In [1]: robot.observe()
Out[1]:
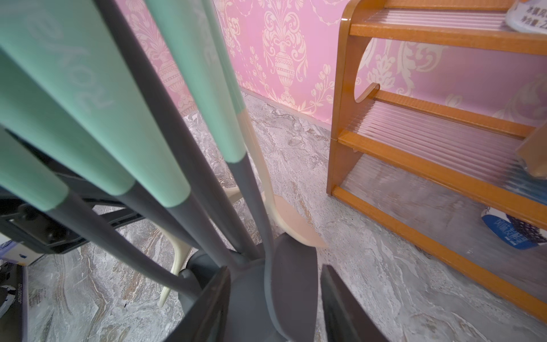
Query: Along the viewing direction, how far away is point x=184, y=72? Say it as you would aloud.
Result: Six centimetres.
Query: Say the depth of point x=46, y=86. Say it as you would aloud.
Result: Four centimetres.
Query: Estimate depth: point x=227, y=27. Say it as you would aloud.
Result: Sixty-six centimetres.
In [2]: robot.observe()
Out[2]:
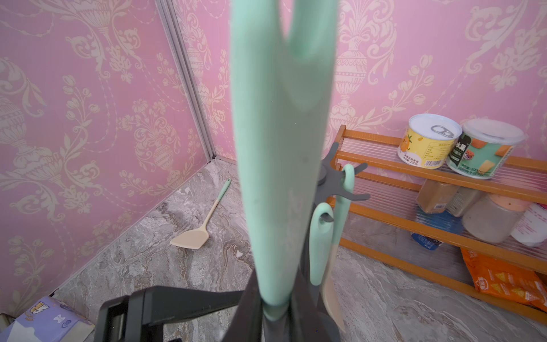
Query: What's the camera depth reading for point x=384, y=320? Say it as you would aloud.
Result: Forty-two centimetres.
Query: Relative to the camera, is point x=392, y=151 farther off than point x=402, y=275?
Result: Nope.
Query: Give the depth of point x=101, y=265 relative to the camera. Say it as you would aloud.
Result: Fifty-five centimetres.
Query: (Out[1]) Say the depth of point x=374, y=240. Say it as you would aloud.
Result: Thirty-four centimetres.
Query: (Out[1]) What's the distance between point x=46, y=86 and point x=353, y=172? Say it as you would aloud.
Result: Forty-six centimetres.
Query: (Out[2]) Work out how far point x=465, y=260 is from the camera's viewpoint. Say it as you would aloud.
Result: Forty-seven centimetres.
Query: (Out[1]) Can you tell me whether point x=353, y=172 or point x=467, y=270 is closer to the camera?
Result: Point x=467, y=270.
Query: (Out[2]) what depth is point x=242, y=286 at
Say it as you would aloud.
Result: Forty-eight centimetres.
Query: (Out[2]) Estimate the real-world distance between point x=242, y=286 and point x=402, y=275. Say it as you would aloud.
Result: Forty-one centimetres.
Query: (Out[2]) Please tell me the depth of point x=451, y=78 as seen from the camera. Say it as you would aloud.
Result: Thirty-nine centimetres.
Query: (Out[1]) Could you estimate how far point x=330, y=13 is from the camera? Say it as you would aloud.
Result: Forty centimetres.
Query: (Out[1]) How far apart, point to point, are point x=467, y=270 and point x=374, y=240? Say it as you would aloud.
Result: Twelve centimetres.
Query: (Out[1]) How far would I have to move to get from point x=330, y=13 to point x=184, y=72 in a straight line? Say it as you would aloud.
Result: Forty-six centimetres.
